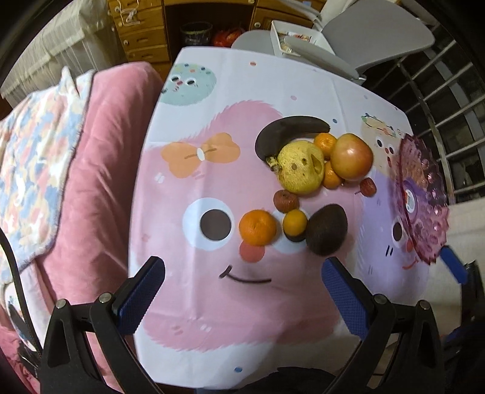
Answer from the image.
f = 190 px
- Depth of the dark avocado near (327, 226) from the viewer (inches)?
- 8.3in
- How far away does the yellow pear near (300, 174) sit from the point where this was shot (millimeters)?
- 204mm
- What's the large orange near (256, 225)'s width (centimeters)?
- 4.5cm
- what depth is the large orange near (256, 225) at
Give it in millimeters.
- 213mm
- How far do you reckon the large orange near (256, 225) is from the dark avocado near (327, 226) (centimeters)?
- 8.7cm
